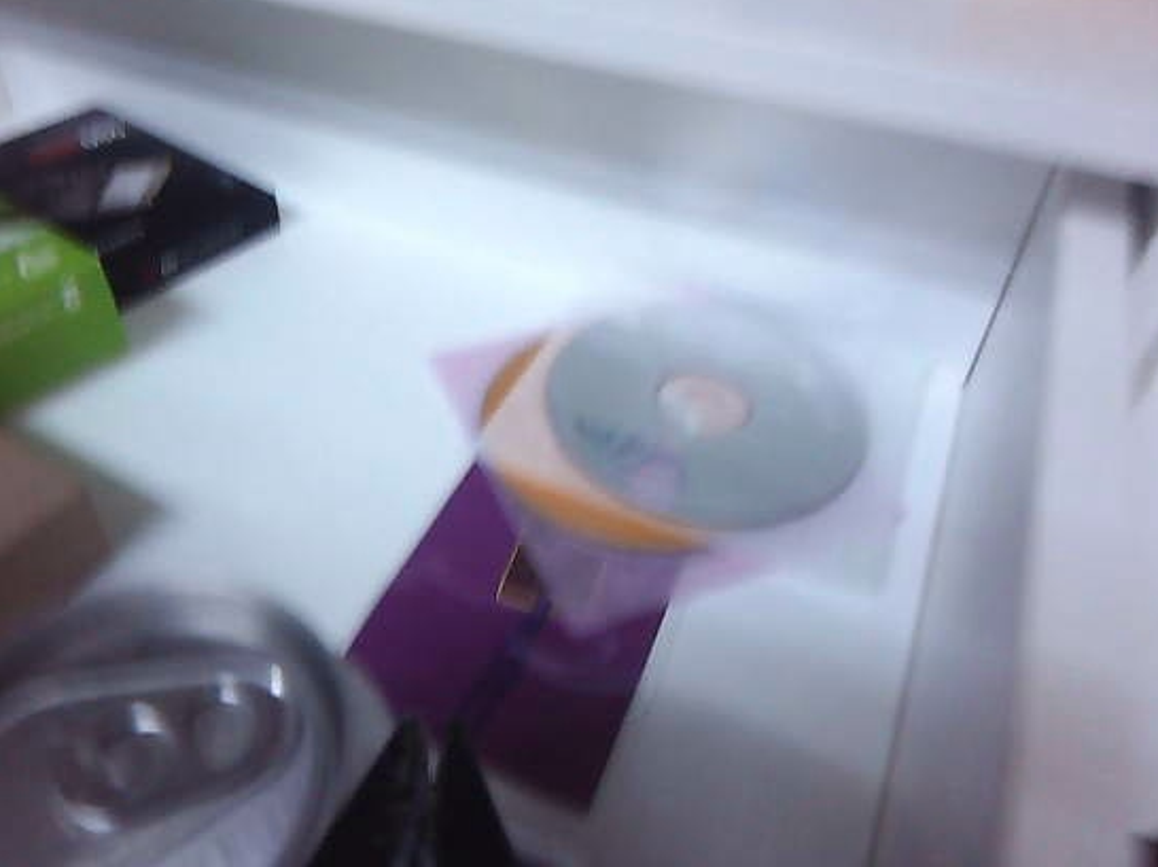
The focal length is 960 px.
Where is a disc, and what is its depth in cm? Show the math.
Pixel: (705, 416)
Endpoints: (556, 434), (857, 402)
Apparent span = √((857 − 556)² + (434 − 402)²) = 303 px
Real span ≈ 11.6 cm
Depth = focal length × real span / apparent span = 960 × 11.6 / 303 = 36.8 cm
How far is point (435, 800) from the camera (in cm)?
8.9
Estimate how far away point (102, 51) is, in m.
0.49
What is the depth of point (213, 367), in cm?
39.0
